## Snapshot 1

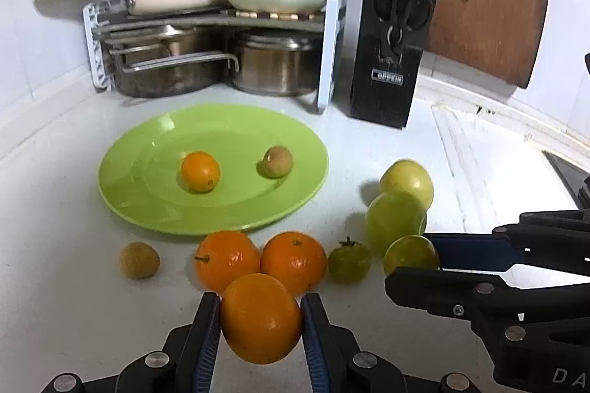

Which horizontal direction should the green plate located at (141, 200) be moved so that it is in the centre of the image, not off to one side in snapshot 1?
right
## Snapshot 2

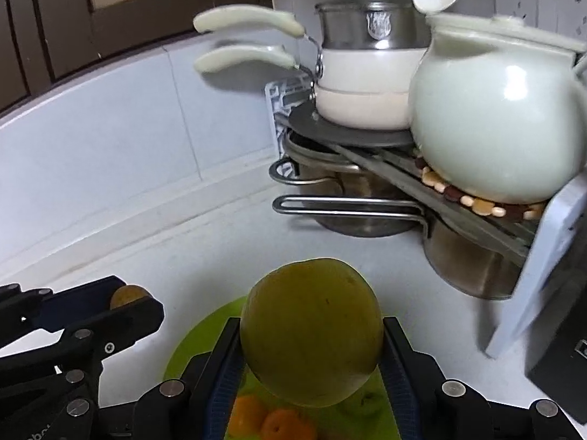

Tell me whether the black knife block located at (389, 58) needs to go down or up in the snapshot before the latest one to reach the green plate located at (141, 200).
down
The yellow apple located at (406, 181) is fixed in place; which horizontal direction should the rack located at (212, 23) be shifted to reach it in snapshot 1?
right
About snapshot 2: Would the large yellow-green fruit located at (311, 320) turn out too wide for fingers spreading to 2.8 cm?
yes
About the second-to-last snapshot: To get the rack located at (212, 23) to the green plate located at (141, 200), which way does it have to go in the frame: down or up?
down
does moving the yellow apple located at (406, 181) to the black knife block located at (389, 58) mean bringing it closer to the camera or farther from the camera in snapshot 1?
farther
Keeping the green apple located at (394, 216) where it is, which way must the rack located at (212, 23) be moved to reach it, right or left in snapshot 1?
right
